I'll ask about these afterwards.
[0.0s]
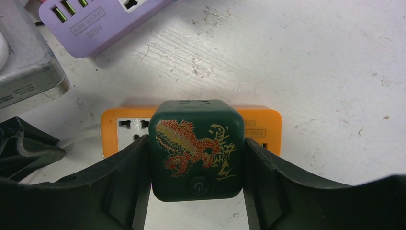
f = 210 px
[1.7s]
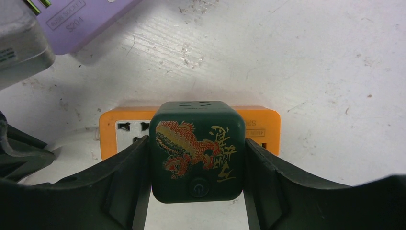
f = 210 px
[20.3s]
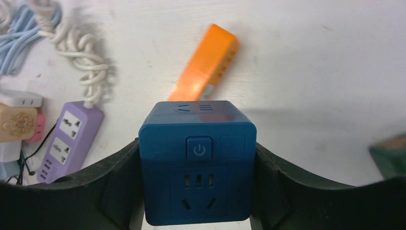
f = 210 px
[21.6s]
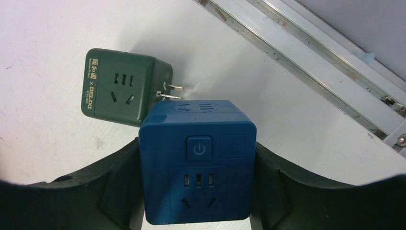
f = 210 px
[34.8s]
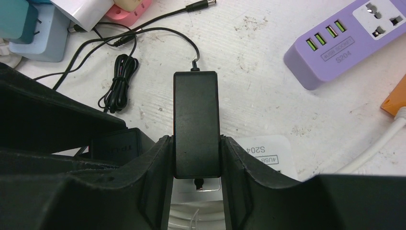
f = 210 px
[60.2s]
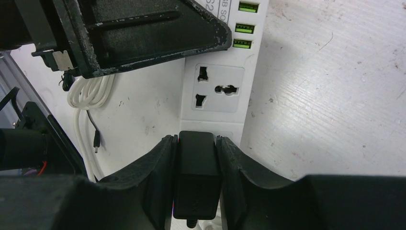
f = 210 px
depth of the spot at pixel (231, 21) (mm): 126
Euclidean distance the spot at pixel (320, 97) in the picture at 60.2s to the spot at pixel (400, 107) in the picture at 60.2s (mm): 53
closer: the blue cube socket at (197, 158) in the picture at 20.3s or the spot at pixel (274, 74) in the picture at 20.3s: blue cube socket at (197, 158) in the picture at 20.3s
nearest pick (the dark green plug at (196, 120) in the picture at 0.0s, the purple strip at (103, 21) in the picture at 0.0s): dark green plug
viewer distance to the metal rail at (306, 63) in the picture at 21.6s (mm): 206
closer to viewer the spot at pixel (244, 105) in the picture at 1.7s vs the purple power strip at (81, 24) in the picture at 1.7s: purple power strip at (81, 24) in the picture at 1.7s
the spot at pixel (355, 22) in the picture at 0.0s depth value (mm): 198
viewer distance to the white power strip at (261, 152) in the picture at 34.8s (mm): 188
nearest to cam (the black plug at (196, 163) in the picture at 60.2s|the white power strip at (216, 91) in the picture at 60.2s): black plug
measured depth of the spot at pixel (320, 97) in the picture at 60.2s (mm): 181
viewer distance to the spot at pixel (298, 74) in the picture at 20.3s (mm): 248
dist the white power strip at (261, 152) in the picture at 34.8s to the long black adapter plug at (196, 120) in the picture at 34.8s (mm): 86
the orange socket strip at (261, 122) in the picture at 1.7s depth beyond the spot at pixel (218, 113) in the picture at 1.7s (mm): 63
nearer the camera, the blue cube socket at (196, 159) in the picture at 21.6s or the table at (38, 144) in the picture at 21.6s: blue cube socket
